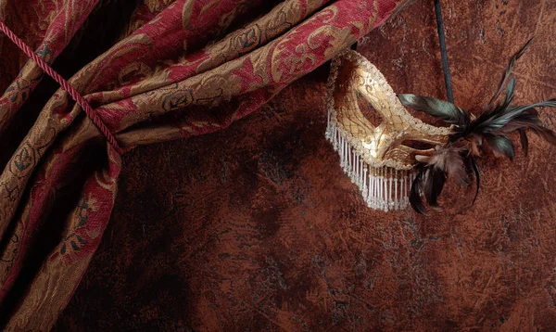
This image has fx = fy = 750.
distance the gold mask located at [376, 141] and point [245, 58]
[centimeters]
Going straight from the gold mask located at [376, 141] to point [245, 58] covers 18.0 cm.
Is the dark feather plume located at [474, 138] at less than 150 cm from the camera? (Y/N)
Y
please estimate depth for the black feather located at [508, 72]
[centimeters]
The camera is separated from the black feather located at [508, 72] by 84.9 cm.
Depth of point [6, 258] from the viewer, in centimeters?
The z-distance from the camera to point [6, 258] is 77.8 cm.
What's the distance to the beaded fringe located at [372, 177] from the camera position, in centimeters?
In this image, the depth of the beaded fringe located at [372, 177] is roughly 87.8 cm.
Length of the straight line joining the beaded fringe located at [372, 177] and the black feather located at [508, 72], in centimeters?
The actual distance between the beaded fringe located at [372, 177] and the black feather located at [508, 72] is close to 19.3 cm.
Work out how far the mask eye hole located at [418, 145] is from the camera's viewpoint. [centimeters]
In this image, the depth of the mask eye hole located at [418, 145] is roughly 89.7 cm.
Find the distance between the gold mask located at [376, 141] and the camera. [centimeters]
The gold mask located at [376, 141] sits 85.2 cm from the camera.
